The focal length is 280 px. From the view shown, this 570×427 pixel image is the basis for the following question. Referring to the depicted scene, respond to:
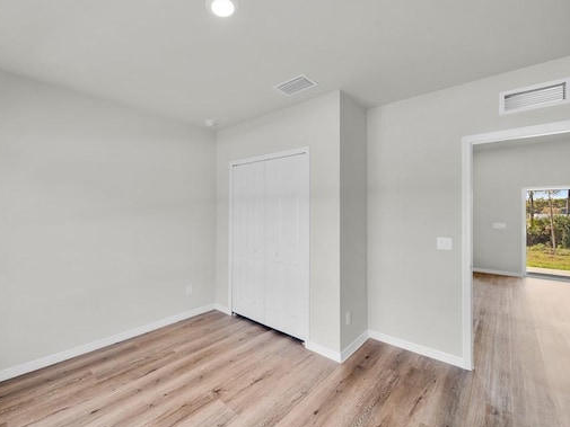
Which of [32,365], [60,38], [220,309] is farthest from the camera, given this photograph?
[220,309]

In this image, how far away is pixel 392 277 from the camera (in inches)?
126

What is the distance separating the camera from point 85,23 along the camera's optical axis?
5.42ft

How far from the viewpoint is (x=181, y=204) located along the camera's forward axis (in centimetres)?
354

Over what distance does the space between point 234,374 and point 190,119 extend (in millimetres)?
2962

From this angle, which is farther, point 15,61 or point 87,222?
point 87,222

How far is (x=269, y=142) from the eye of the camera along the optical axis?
3392 mm

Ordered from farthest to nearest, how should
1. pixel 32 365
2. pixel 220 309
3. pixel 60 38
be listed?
pixel 220 309
pixel 32 365
pixel 60 38

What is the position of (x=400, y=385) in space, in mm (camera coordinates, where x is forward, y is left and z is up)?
(2445, -936, -1439)

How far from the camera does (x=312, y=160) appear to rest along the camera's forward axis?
301 centimetres

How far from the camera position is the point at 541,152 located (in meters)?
6.40

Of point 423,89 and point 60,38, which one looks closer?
point 60,38

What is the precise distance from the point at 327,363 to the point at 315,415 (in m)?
0.72

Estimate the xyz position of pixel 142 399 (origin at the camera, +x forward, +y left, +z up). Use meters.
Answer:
(2.06, 1.12, -1.45)

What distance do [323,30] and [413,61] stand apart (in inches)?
35.1

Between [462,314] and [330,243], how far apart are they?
4.42 ft

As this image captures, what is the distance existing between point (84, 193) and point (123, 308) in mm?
1330

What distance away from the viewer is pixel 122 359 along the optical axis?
101 inches

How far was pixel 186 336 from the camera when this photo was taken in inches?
122

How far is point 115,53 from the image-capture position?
1.99 m

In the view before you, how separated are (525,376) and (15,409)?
411cm

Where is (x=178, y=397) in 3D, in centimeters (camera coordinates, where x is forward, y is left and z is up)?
(211, 85, -145)

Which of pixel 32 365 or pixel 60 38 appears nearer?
pixel 60 38
